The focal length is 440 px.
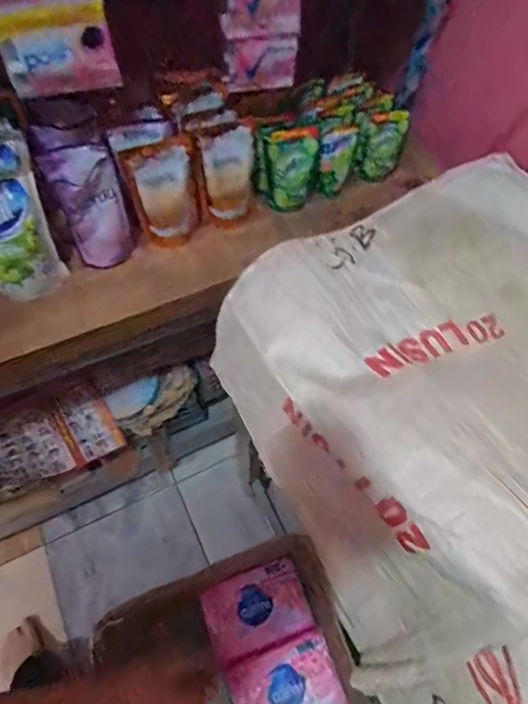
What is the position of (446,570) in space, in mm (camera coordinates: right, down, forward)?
(174, 207, 422)

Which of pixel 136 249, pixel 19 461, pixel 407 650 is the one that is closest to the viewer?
pixel 407 650

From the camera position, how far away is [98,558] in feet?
4.322

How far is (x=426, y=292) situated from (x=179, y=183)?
0.451 m

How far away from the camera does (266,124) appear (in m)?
0.824

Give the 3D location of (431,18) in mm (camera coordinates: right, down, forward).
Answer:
(314, -624, 831)

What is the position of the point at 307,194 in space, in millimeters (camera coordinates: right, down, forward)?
(86, -312, 877)

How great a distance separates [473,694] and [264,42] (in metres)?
0.820

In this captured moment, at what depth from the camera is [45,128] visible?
672 mm

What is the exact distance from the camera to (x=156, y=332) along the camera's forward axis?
2.613 feet

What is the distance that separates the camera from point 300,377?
22.01 inches

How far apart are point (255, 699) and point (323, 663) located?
0.371 ft

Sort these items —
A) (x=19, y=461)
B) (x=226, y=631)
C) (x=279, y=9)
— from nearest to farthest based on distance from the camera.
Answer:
(x=279, y=9) < (x=226, y=631) < (x=19, y=461)

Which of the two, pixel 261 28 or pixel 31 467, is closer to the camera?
pixel 261 28

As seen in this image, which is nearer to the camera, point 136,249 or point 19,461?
point 136,249

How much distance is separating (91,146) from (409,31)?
0.632m

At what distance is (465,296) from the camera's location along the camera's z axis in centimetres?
59.9

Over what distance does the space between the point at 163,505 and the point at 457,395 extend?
1115 mm

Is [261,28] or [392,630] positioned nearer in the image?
[392,630]

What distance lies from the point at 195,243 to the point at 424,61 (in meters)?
0.594

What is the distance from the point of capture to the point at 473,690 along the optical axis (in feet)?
1.341

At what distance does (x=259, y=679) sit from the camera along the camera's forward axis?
66.9cm

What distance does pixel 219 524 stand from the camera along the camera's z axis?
140.5 cm
